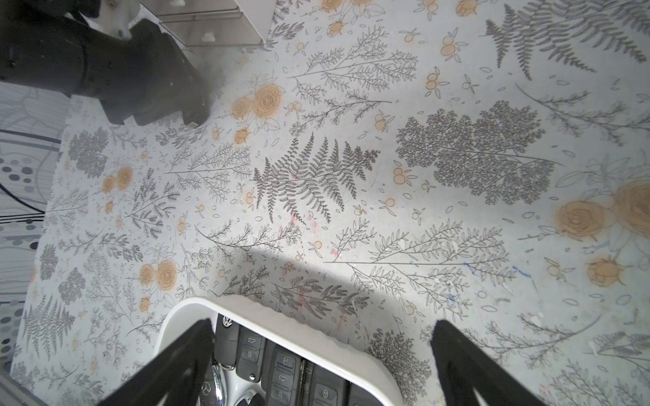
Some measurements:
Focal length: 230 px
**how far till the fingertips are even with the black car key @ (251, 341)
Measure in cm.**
~9 cm

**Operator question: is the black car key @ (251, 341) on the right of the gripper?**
no

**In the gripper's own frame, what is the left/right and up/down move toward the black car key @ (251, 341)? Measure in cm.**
8 cm left, then 15 cm down

